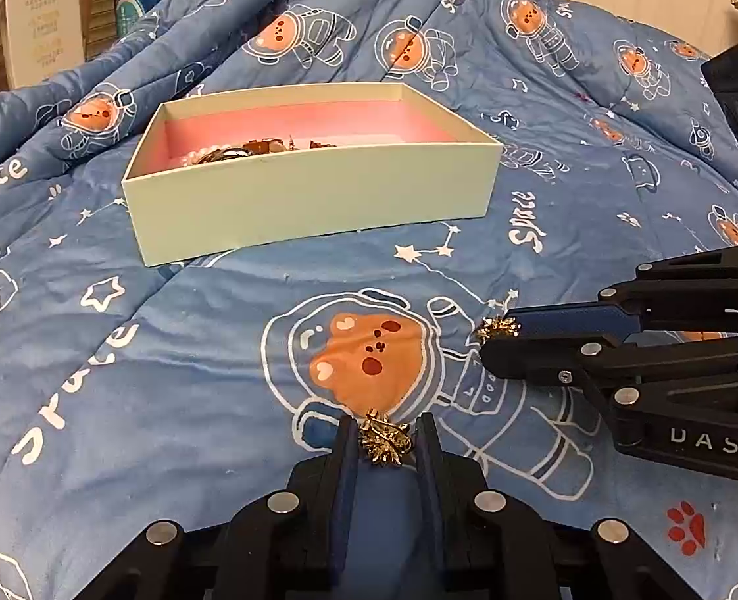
viewer distance to pixel column 184, row 168 (centimeters) = 16.0
pixel column 303, row 91 camera distance (centimeters) = 28.6
pixel column 411, row 264 depth (centimeters) = 19.3
Euclidean pixel column 411, row 264–pixel column 303, row 91 (centimeters) = 18.9
pixel column 170, row 123 distance from viewpoint (centimeters) = 26.3
pixel column 424, row 410 depth (from camera) (centimeters) = 12.9
